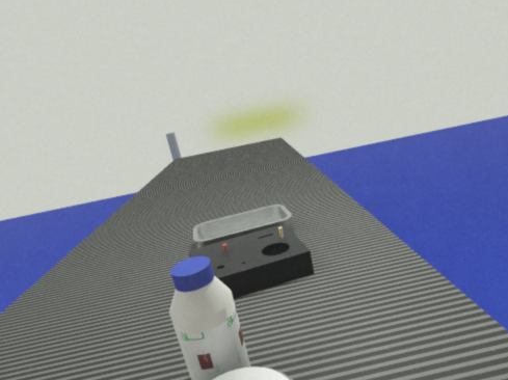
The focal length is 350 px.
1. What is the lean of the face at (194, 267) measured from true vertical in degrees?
89
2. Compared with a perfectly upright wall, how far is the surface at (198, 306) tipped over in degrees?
29
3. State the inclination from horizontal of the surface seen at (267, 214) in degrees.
89
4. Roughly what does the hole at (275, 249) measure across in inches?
1.4
